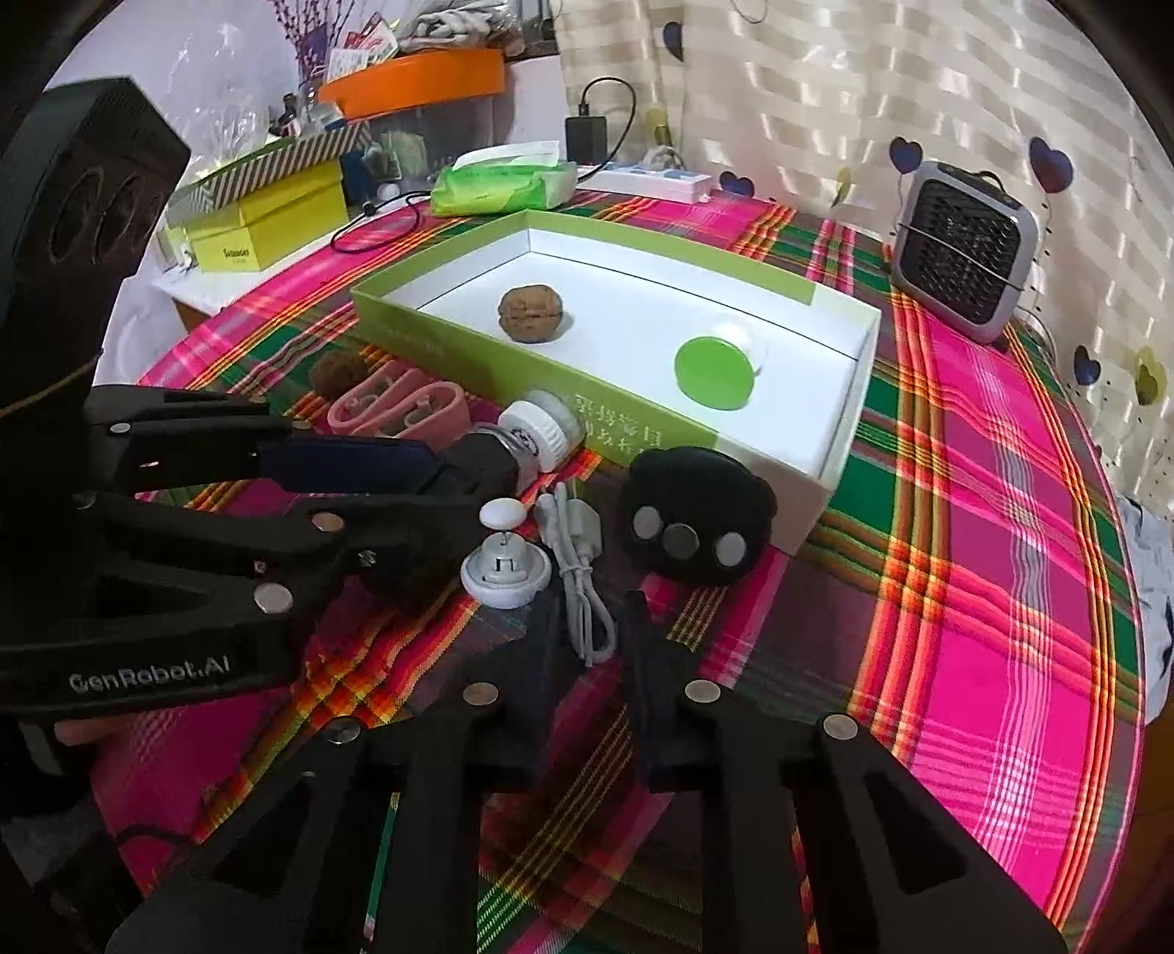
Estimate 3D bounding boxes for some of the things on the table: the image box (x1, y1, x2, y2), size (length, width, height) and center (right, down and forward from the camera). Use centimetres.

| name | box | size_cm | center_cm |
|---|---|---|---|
| black oval device | [619, 447, 777, 586] | [4.4, 2.7, 3.2] | [3.1, 1.4, 12.9] |

